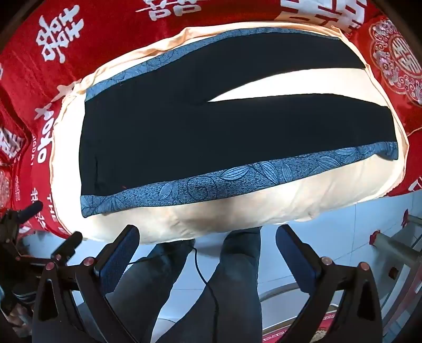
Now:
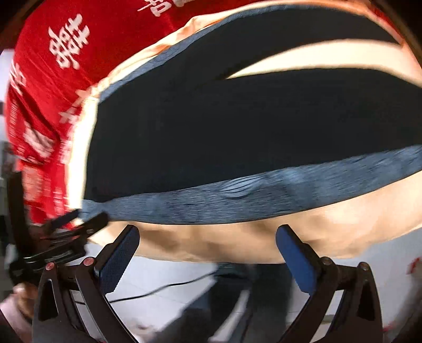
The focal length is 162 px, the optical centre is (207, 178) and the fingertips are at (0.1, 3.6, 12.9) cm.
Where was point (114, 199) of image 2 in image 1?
[124, 191]
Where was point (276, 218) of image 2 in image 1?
[257, 191]
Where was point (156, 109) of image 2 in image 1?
[156, 112]
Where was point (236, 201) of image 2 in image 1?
[232, 182]
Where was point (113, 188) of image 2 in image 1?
[119, 182]
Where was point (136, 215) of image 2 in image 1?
[149, 201]
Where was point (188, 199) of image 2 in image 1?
[198, 184]
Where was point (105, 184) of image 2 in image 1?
[110, 179]
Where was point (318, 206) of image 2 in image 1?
[282, 183]
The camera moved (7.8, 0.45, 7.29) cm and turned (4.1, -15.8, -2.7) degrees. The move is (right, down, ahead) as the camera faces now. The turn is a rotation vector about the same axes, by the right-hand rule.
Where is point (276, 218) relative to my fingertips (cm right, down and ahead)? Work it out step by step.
In image 1: (257, 191)
Lens distortion: too large to triangulate
Depth by eye ~ 15.7 cm
Right of the camera ~ 7.3 cm
Down from the camera ~ 4.2 cm
From the fingertips = (right, down, depth) - fingertips = (7.3, 4.2, 15.7) - (0.1, 3.6, 12.9) = (7.2, 0.6, 2.8) cm
Between the fingers? no
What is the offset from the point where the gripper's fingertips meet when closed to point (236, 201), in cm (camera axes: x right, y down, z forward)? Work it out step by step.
In image 1: (232, 182)
Lens distortion: small
With the camera's turn undone = (232, 182) rotated by (-4.1, 15.8, 2.7) degrees = (281, 197)
Shift in x = 281 - 236 = 45 px
Pixels from centre = 281 - 207 = 74 px
Depth = (focal length * move right - pixels from centre * move ahead) / shift = (162 * 7.8 - 74 * 7.29) / 45 = (1263.6 - 539.46) / 45 = 724.14 / 45 = 16.1 cm
Right of the camera = (x - centre x) * depth / focal length = (236 - 207) * 16.1 / 162 = 2.9 cm
Down from the camera = (y - centre y) * depth / focal length = (201 - 178) * 16.1 / 162 = 2.3 cm
From the fingertips = (right, down, depth) - fingertips = (2.9, 2.3, 16.1) - (0.1, 3.6, 12.9) = (2.8, -1.3, 3.2) cm
Between the fingers? no
